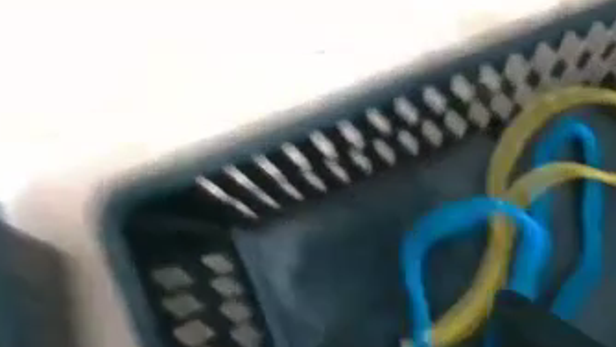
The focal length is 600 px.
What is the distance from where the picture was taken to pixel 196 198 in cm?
13.9

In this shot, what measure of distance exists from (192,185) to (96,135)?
7.0cm

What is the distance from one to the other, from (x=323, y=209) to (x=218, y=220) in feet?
0.106

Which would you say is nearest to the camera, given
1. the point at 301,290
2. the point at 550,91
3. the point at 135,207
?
the point at 135,207

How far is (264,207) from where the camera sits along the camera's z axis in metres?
0.165

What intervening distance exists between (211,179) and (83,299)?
0.078 metres

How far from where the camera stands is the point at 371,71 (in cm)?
18.1

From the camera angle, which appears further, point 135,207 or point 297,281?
point 297,281

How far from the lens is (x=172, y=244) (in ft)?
0.470

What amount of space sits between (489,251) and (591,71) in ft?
0.186

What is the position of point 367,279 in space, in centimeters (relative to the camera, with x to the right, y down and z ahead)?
(1.8, 3.1, 17.3)

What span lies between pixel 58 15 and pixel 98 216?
90mm

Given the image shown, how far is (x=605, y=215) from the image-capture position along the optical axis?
166 millimetres

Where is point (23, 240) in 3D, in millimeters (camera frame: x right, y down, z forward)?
(-72, 18, 163)

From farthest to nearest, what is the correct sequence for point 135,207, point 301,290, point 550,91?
point 301,290, point 550,91, point 135,207

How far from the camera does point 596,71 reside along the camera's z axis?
150mm

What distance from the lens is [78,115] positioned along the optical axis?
0.190 metres

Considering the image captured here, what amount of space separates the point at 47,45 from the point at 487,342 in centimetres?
15.8

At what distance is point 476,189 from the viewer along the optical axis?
172 millimetres

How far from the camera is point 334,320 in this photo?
17.3 centimetres

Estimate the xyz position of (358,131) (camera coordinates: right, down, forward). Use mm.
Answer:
(12, -9, 136)

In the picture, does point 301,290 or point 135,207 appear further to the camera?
point 301,290

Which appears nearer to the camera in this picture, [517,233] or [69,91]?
[517,233]
